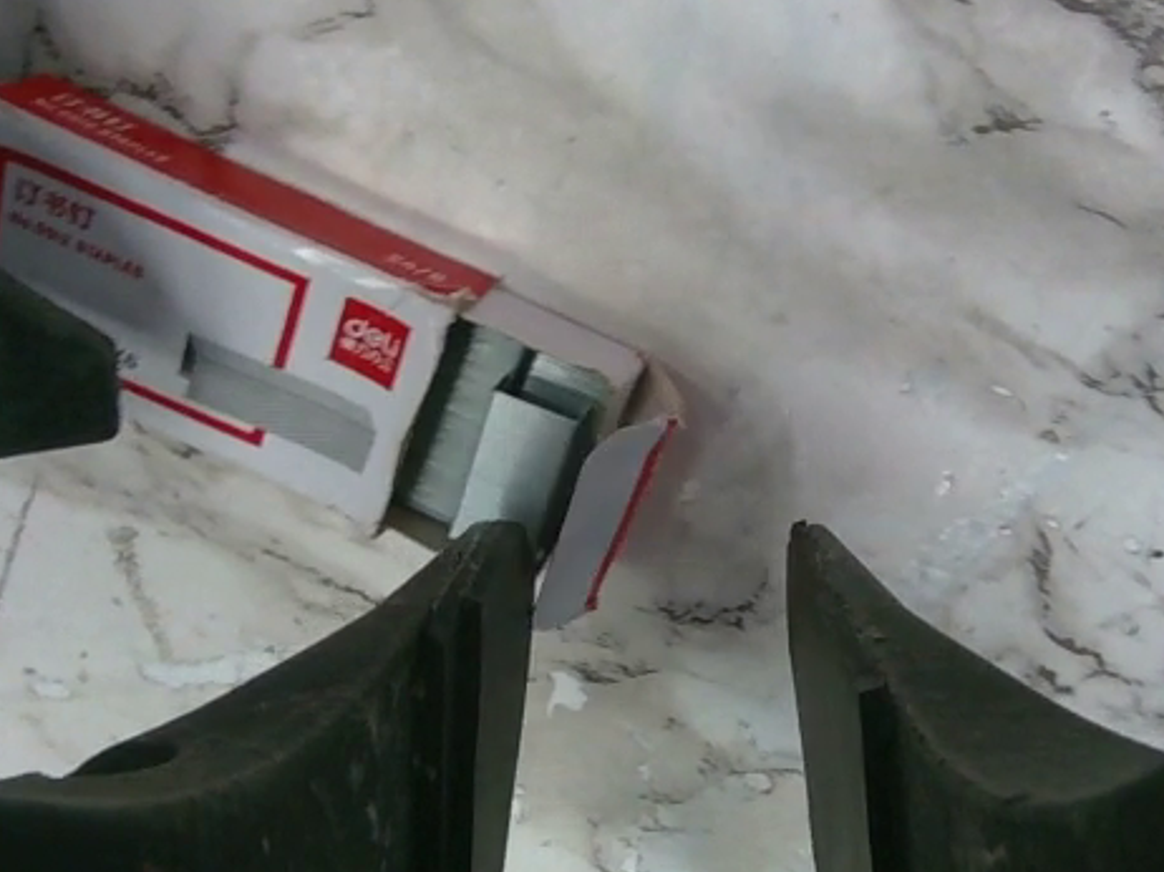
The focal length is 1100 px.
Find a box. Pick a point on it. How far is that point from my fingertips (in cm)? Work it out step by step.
Where the fingertips would meet: at (656, 545), depth ≈ 14.9 cm
Box: at (336, 356), depth ≈ 14.5 cm
Forward = object depth − fingertip depth = 14.5 − 14.9 = -0.4 cm
Right of the fingertips ≈ -4.2 cm
Down from the fingertips ≈ -2.5 cm
Distance = √(forward² + right² + down²) = √((-0.4)² + (-4.2)² + (-2.5)²) = 4.9 cm
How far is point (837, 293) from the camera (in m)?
0.149
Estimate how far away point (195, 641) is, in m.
0.185
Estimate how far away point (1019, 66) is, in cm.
13.6
